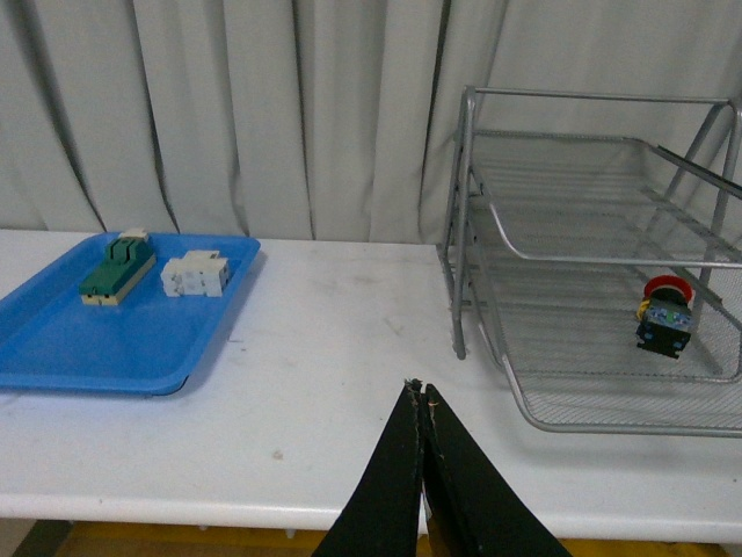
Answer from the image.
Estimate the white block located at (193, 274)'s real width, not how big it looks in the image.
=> 8.7 centimetres
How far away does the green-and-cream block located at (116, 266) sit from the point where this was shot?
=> 62.6 centimetres
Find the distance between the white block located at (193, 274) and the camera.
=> 60.5 centimetres
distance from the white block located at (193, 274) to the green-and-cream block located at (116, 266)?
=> 11.6 centimetres
